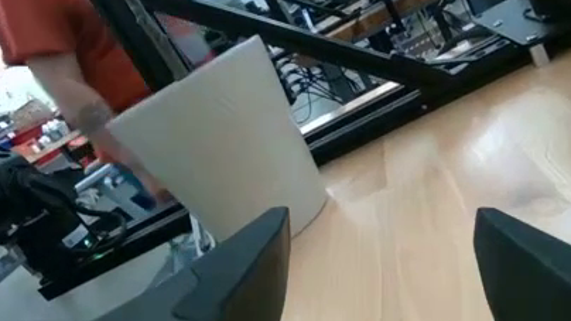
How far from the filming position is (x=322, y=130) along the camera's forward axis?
49.7 centimetres

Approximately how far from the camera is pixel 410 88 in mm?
419

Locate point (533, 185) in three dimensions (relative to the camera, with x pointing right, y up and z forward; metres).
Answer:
(0.136, -0.014, 0.234)

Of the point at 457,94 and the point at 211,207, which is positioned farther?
the point at 457,94

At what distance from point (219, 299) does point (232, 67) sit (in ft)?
0.844

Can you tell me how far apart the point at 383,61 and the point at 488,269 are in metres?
0.339

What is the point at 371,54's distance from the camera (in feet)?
1.344

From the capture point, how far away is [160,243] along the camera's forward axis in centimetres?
51.1

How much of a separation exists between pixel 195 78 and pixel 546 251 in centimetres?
25.3

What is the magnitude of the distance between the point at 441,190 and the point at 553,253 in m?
0.220

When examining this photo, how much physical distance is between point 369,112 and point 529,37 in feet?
0.555

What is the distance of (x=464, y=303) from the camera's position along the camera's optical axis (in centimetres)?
19.2

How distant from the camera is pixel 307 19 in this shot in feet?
6.529

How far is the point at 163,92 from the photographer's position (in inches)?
11.70

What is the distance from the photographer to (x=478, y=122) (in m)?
0.343

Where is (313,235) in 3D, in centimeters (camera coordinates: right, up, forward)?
(2.1, -5.4, 33.5)

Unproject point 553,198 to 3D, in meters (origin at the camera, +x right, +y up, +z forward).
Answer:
(0.136, -0.020, 0.216)

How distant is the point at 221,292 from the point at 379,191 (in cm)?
28.1

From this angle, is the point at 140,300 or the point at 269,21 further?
the point at 269,21

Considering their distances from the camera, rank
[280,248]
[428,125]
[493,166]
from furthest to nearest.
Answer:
[428,125] → [493,166] → [280,248]

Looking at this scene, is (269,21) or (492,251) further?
(269,21)

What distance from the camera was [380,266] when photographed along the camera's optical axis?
252 mm

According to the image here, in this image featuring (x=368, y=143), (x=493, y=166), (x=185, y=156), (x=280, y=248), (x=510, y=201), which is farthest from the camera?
(x=368, y=143)
